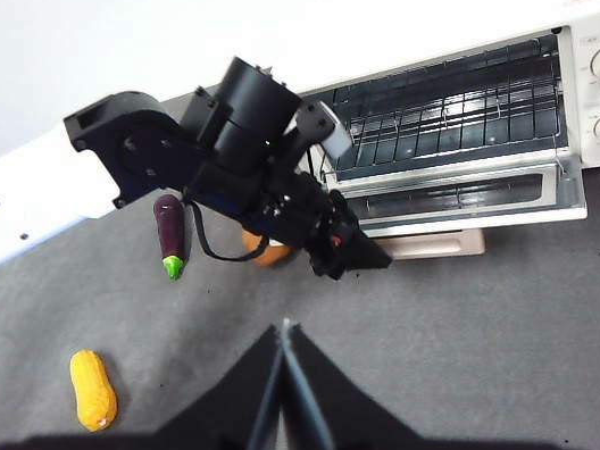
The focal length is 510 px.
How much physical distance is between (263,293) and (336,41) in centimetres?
30.9

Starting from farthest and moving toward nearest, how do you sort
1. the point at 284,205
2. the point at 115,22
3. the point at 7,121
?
1. the point at 7,121
2. the point at 115,22
3. the point at 284,205

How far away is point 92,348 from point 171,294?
0.134 meters

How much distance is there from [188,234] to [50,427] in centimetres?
31.7

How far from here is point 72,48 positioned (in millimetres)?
1036

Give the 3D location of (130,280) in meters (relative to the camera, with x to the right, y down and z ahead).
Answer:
(-0.258, 0.084, 0.771)

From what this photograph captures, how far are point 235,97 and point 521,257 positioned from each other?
1.102 ft

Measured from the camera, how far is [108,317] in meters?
0.739

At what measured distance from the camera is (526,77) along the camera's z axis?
0.592 m

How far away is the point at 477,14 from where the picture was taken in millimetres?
470

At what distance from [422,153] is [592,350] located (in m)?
0.262

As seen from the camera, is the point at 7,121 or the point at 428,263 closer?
the point at 428,263

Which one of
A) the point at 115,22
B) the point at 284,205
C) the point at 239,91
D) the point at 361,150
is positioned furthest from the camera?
the point at 115,22

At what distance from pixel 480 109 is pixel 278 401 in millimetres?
548

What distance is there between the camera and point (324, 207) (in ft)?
1.474

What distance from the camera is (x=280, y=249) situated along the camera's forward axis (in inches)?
25.07

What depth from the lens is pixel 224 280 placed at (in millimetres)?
688

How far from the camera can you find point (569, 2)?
0.425m

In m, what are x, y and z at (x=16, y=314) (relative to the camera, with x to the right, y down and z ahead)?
(-0.469, 0.148, 0.838)

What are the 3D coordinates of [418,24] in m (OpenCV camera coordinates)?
(0.113, -0.192, 0.500)

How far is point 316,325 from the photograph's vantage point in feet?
1.906

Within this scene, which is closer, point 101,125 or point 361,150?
point 101,125

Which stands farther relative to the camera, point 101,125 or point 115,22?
point 115,22
